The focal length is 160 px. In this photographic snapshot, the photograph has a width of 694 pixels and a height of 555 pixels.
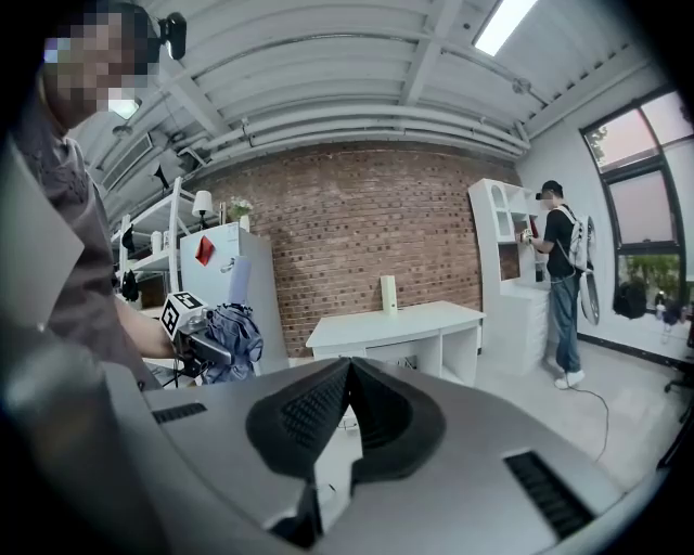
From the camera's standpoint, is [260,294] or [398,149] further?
[398,149]

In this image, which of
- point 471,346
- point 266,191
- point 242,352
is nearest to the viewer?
point 242,352

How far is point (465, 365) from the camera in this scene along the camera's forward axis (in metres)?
1.118

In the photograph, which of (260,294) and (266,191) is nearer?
(260,294)

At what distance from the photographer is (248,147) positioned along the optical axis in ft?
4.072

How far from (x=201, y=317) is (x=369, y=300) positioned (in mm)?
1380

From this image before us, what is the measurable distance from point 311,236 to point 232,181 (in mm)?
1184

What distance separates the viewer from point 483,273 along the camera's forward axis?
150.9 cm

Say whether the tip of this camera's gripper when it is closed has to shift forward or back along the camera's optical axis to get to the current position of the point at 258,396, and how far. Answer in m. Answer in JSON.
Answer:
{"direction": "back", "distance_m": 0.058}

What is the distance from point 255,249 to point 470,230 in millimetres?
2126

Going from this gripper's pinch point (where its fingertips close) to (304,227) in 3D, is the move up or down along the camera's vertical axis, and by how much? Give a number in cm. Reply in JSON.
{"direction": "up", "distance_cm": 53.8}

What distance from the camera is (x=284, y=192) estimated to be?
1.473 meters

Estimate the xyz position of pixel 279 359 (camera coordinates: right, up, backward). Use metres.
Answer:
(-0.627, -0.711, -1.268)

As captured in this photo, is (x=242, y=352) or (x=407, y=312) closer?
(x=242, y=352)

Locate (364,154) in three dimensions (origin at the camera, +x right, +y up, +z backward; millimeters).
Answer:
(143, 1311, -1495)

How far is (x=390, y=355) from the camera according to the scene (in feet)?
4.648

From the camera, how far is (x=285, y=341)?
59.56 inches

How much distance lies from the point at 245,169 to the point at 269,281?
1340mm

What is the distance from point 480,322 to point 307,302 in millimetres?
1968

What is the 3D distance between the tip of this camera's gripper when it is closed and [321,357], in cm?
99.1

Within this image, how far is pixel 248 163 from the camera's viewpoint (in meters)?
1.445

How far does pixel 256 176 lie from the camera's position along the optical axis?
145.4cm

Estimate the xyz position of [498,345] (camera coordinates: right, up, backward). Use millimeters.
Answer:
(1539, -710, -1297)

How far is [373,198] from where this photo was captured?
151.3cm

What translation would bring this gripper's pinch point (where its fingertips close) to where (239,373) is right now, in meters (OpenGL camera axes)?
(-0.185, -0.111, -0.117)

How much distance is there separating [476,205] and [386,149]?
3.795ft

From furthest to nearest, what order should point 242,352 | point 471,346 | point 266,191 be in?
point 266,191, point 471,346, point 242,352
